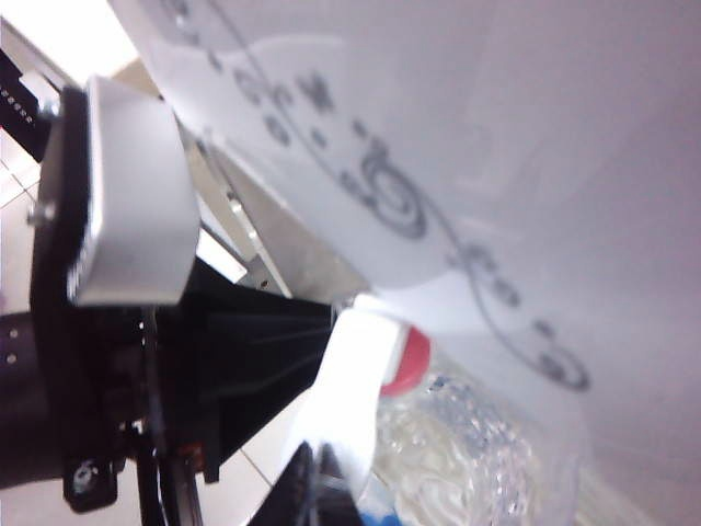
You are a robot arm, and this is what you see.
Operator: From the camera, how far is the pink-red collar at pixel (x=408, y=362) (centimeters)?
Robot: The camera is 12.2 centimeters from the pink-red collar at pixel (x=408, y=362).
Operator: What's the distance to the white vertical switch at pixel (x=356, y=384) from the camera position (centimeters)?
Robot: About 10.4 centimeters.
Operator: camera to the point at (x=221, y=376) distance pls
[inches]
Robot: The depth is 6.2 inches.
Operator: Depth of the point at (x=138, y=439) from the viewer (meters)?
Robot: I'd say 0.146 meters.
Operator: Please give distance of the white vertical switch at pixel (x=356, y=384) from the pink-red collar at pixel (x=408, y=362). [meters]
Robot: Looks like 0.022 meters.
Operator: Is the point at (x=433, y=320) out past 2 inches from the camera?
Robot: yes
